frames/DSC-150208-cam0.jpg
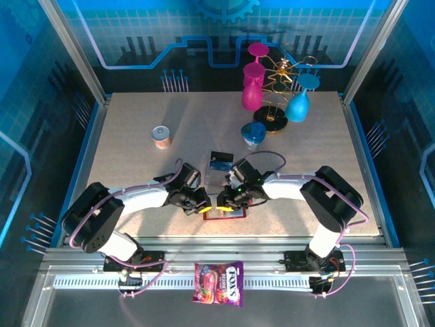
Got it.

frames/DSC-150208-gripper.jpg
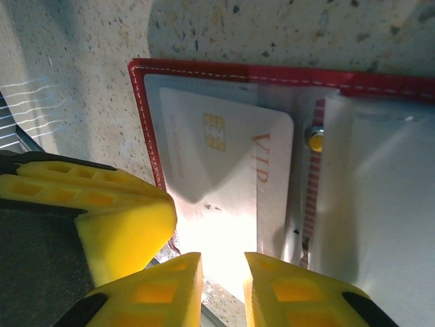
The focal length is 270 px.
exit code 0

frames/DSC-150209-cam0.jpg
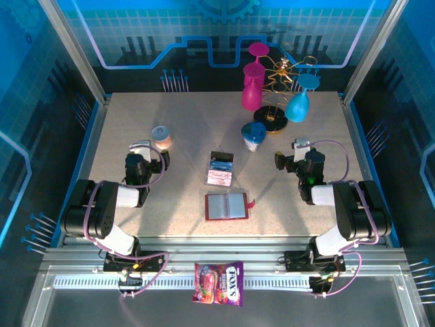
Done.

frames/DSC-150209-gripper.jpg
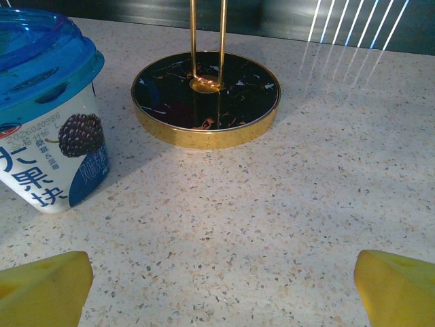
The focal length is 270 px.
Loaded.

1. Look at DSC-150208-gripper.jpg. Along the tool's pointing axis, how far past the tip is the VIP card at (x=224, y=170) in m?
0.010
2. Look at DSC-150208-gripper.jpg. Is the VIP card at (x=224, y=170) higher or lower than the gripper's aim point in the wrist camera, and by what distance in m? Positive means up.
+0.032
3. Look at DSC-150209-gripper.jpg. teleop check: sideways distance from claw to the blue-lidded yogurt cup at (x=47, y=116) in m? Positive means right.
-0.091
